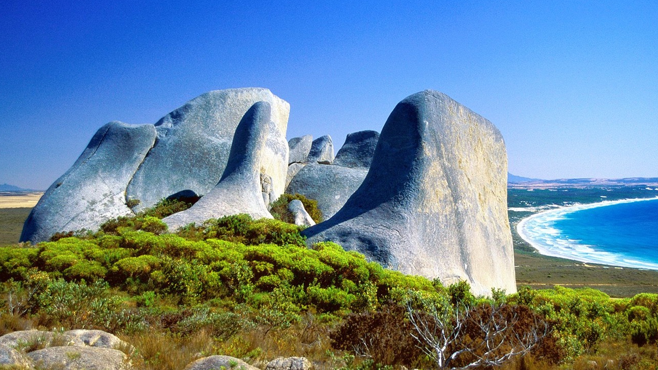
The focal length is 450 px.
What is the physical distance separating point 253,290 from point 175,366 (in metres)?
3.41

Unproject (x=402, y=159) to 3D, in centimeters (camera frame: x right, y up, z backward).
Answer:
(171, 60, -1049)

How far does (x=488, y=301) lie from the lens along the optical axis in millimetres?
7520

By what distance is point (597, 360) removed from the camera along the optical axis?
5.34 metres

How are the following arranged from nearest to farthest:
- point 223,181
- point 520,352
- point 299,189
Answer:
point 520,352, point 223,181, point 299,189

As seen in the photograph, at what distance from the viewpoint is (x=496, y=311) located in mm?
5196

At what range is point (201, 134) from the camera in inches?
750

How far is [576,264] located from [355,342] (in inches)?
1359

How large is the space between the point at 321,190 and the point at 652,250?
4135cm

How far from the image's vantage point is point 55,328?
4853 mm

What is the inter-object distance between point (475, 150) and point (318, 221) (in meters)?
8.19

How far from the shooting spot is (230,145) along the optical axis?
19440 millimetres

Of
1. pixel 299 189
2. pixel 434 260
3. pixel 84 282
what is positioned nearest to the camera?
pixel 84 282

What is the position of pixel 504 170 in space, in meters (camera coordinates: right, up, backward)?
(5.82, 0.47, -14.97)

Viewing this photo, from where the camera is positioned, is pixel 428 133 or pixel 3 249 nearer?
pixel 3 249

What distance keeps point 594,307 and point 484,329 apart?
15.2 ft

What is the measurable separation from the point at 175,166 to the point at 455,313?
14.6 m

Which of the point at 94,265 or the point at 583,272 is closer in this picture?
the point at 94,265

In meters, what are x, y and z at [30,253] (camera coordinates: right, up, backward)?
(-5.39, -1.23, -8.24)

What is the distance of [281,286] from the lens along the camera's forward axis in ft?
24.4

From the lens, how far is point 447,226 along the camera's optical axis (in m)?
10.5

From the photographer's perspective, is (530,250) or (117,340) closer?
(117,340)

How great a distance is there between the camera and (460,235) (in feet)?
35.4
